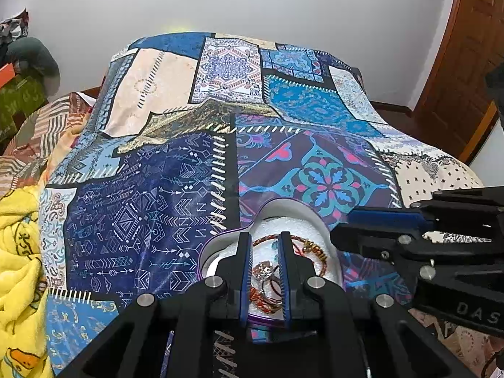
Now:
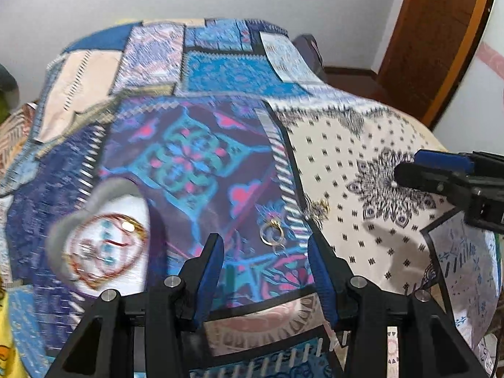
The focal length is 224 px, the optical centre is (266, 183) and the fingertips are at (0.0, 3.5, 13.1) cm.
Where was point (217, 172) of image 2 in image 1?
[356, 203]
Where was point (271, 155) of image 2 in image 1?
[389, 192]
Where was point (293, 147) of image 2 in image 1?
[400, 186]
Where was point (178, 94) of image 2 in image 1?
[287, 119]
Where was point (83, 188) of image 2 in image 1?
[216, 202]
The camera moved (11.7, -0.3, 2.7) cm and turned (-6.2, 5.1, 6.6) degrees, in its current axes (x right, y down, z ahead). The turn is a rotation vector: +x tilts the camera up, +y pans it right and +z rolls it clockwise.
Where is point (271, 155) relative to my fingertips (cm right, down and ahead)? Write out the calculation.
Same point in image 1: (389, 192)
Lens distortion: too large to triangulate
Depth by eye ≈ 22.0 cm
Right of the camera = (x - centre x) * depth / focal length = (271 - 266) * 22.0 / 224 = 0.5 cm
Down from the camera = (y - centre y) * depth / focal length = (155 - 183) * 22.0 / 224 = -2.8 cm
From the fingertips = (right, down, depth) - fingertips = (0.5, -2.8, 22.0) - (0.0, 3.5, 13.1) = (0.5, -6.3, 8.9) cm
Between the fingers? no
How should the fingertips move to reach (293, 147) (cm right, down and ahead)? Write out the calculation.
Same point in image 1: (400, 186)
Lens distortion: too large to triangulate
Depth by eye ≈ 23.4 cm
Right of the camera = (x - centre x) * depth / focal length = (293 - 266) * 23.4 / 224 = 2.8 cm
Down from the camera = (y - centre y) * depth / focal length = (147 - 183) * 23.4 / 224 = -3.8 cm
From the fingertips = (right, down, depth) - fingertips = (2.8, -3.8, 23.4) - (0.0, 3.5, 13.1) = (2.8, -7.3, 10.3) cm
Between the fingers? no
